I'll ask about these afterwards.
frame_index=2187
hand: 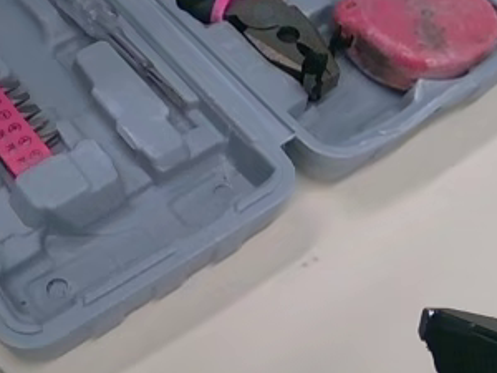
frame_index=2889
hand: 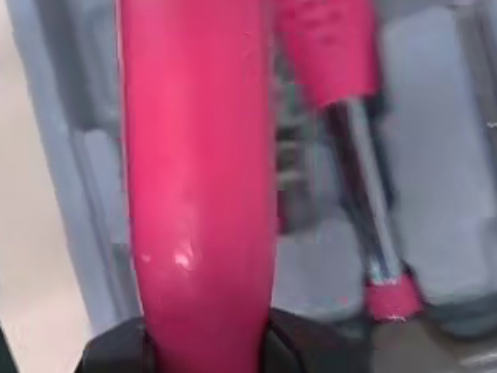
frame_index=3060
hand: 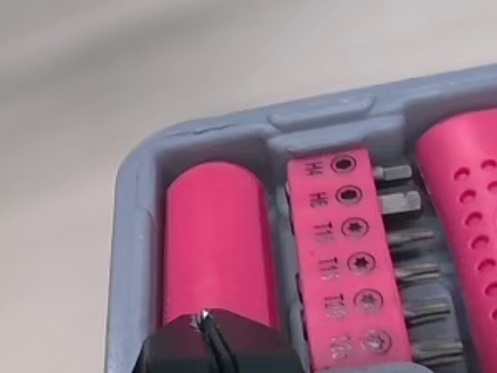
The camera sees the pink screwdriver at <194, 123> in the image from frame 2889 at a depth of 8.4 centimetres.
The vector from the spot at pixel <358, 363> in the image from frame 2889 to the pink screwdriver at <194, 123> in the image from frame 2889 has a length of 3.6 centimetres.
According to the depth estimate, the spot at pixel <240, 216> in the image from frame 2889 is 8.6 centimetres from the camera.
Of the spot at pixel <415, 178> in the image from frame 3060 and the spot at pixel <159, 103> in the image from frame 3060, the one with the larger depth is the spot at pixel <159, 103> in the image from frame 3060.
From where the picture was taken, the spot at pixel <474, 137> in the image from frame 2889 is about 16.2 centimetres away.
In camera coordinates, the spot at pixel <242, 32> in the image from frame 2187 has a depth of 29.4 centimetres.
